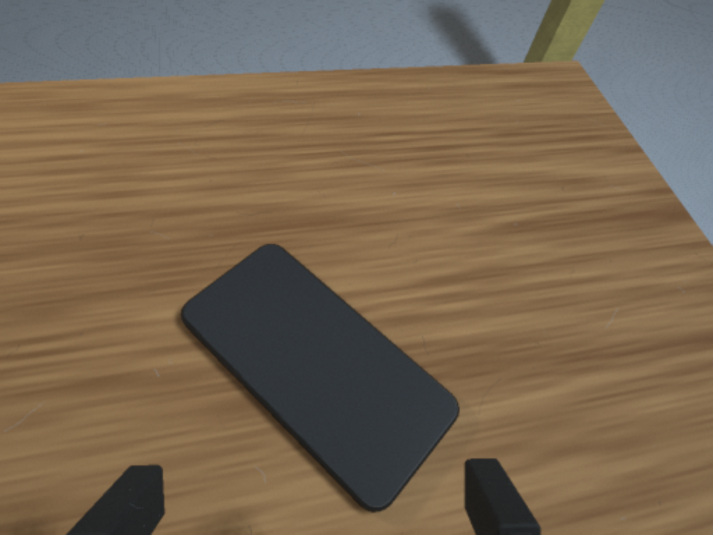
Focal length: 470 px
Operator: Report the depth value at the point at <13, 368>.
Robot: ~23.1 centimeters
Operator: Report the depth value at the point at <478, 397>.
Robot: ~24.8 centimeters
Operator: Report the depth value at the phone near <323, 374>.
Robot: ~23.8 centimeters
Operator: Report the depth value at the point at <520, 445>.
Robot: ~23.7 centimeters
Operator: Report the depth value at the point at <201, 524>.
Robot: ~20.4 centimeters
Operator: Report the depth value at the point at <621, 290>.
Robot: ~29.6 centimeters
